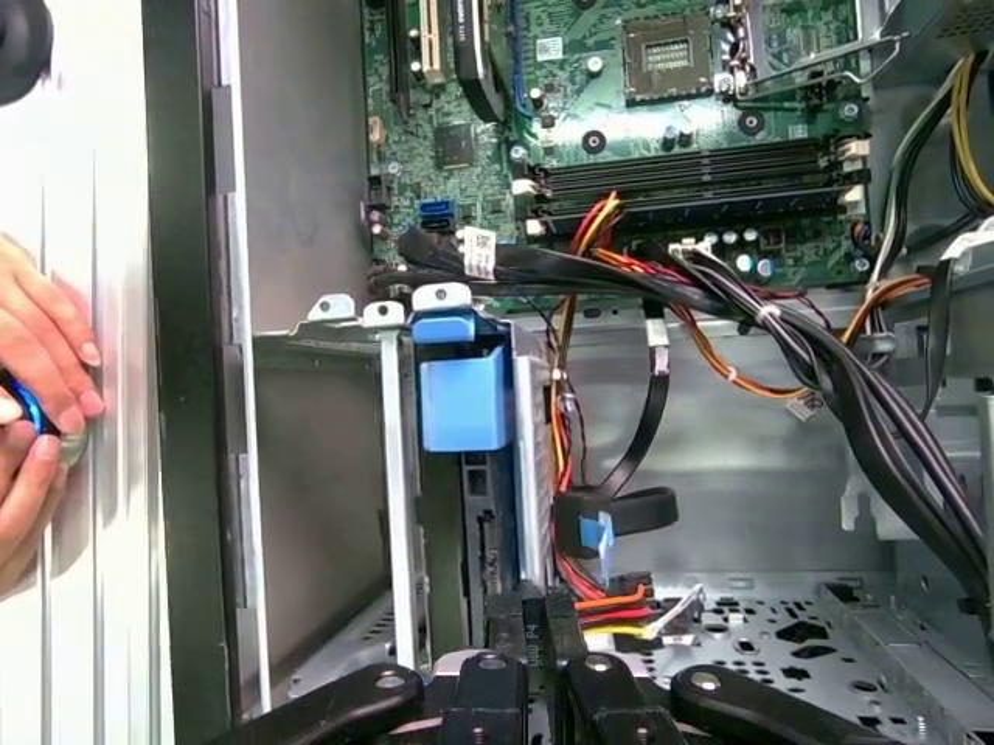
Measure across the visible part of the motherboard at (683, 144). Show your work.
Physical size ≈ 23.9 cm
Edge pixels: (368, 144), (867, 144)
Size in the image = 867 − 368 = 499 px
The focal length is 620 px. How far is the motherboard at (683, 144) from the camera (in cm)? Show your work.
Distance from the camera = focal length × physical size / size in the image = 620 × 23.9 / 499 = 29.7 cm
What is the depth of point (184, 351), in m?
0.17
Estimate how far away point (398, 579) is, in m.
0.18
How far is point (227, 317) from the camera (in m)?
0.18
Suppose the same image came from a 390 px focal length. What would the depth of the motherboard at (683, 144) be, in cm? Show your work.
Distance from the camera = focal length × physical size / size in the image = 390 × 23.9 / 499 = 18.7 cm
